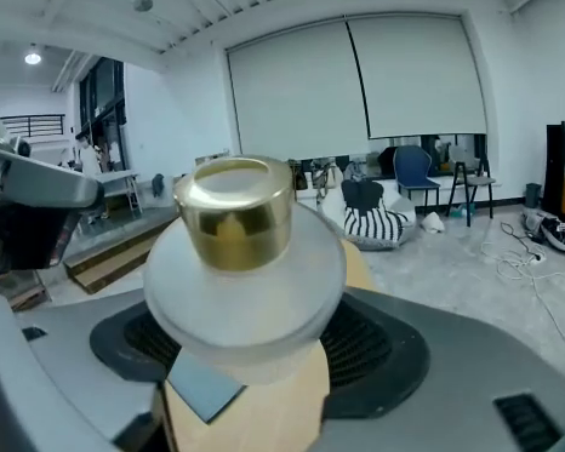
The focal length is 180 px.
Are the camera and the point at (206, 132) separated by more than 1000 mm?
Yes.

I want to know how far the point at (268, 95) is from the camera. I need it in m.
Roughly 2.138 m.

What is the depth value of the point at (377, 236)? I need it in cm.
Roughly 146.1 cm.

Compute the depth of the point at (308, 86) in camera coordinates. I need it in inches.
Roughly 78.4 in.

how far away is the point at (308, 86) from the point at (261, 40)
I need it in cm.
Roughly 104.8 cm.

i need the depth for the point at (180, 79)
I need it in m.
Roughly 2.080 m.

